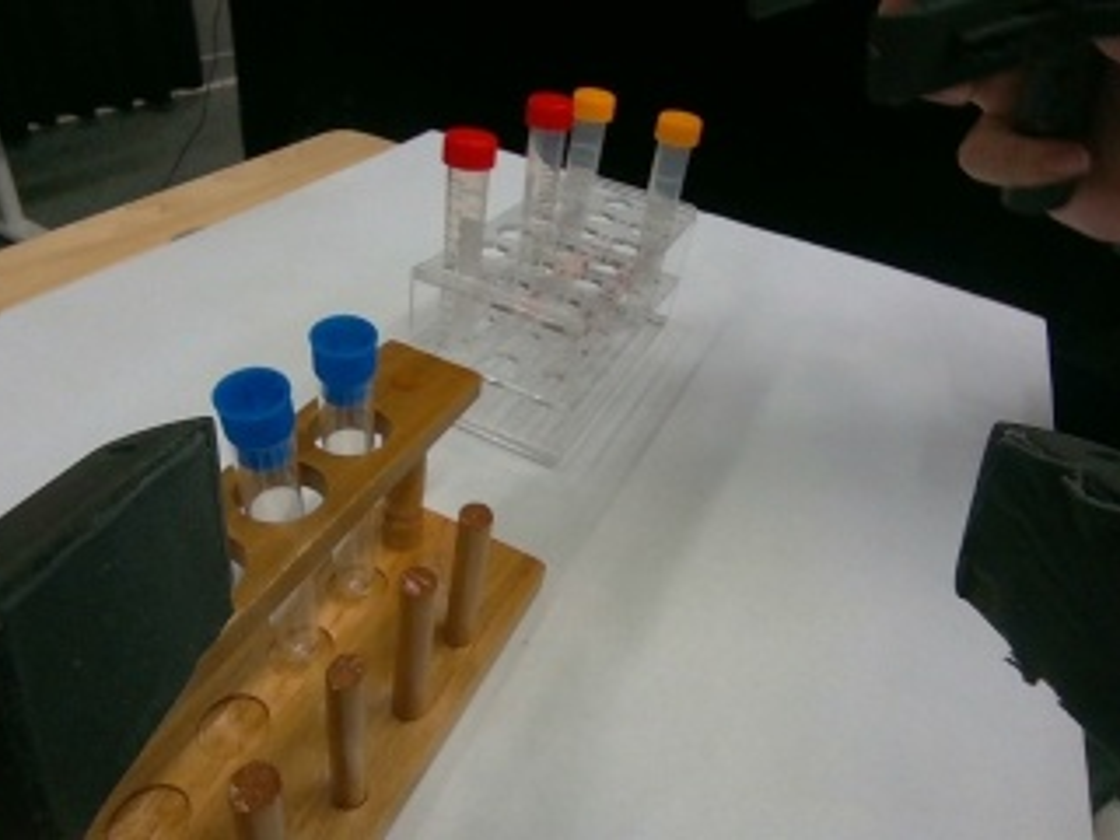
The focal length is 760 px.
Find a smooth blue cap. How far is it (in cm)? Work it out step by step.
Position in the image: (344, 334)
Edges: (343, 316), (343, 404)
Size in the image = 404 - 316 = 88 px
Physical size ≈ 2.2 cm
Depth = focal length * physical size / size in the image = 760 * 2.2 / 88 = 19.0 cm
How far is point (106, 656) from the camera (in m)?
0.066
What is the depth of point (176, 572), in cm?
7.6
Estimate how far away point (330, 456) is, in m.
0.201
